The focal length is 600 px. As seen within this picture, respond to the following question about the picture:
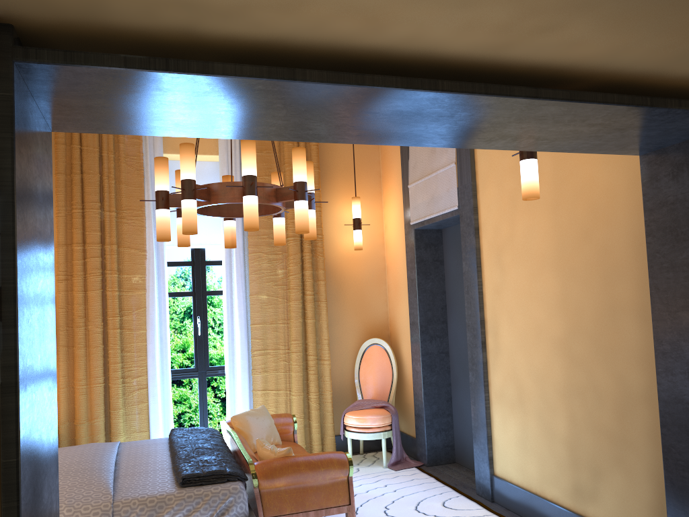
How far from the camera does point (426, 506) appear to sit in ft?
14.2

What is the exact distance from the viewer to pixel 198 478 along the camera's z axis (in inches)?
130

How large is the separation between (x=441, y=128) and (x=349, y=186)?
4.08 m

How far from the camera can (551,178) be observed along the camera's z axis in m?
3.68

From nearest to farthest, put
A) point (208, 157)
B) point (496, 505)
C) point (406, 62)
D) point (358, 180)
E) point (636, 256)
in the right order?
point (406, 62) → point (636, 256) → point (496, 505) → point (208, 157) → point (358, 180)

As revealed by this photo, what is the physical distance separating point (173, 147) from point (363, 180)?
1.92m

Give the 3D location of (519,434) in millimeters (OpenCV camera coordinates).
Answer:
(1196, 1115, 4071)

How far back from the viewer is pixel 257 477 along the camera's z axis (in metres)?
3.40

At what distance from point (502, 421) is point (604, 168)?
6.39ft

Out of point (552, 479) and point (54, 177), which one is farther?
point (54, 177)

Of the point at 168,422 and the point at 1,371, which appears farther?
the point at 168,422

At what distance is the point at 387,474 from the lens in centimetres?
516

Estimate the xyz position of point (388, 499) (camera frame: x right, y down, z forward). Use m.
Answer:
(0.33, 1.73, 4.51)

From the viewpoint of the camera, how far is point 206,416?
5850 millimetres

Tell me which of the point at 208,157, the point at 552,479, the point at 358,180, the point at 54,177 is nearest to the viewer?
the point at 552,479

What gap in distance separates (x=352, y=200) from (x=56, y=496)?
446 cm

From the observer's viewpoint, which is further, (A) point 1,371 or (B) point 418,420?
(B) point 418,420

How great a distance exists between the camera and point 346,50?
1663mm

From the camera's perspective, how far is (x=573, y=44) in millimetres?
1693

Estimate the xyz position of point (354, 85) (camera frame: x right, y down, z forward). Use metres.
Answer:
(0.03, -0.52, 1.69)

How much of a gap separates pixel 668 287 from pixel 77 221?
456cm

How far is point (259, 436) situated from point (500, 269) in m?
2.22

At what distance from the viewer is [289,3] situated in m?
1.39
